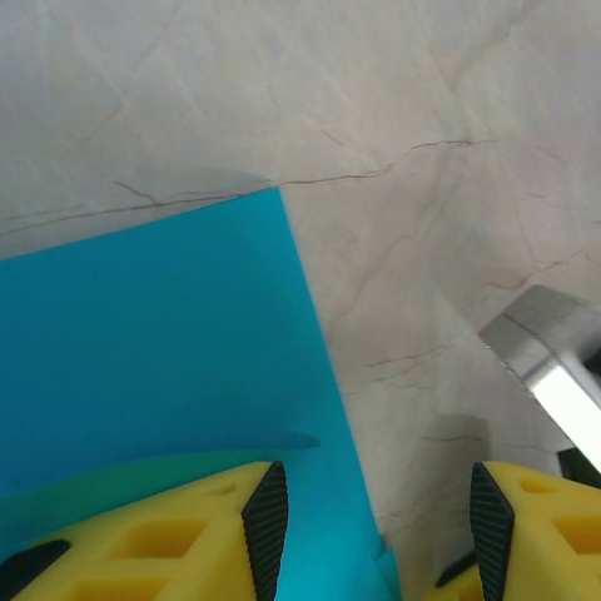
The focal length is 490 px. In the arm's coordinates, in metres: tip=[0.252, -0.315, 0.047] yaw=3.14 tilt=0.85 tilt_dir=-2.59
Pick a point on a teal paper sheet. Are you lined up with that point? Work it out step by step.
Teal paper sheet: pixel (157, 356)
Going straight down, the gripper lands at: (291, 452)
Error right in the picture ~ -0.030 m
Error up in the picture ~ 0.026 m
Picture right, in the arm's axes = (cos(yaw), sin(yaw)) = (cos(3.14), sin(3.14)) = (-1.000, 0.002)
Picture up, in the arm's axes = (-sin(yaw), cos(yaw)) = (-0.002, -1.000)
Move = error right * picture right + error up * picture up = -0.030 * (-1.000, 0.002) + 0.026 * (-0.002, -1.000) = (0.030, -0.026) m
Goal = tip + move = (0.252, -0.315) + (0.030, -0.026) = (0.282, -0.341) m
Length of the move = sqrt(0.030**2 + (-0.026)**2) = 0.040 m
Lined up (within 0.02 m)? 0.040 >= 0.02, so no
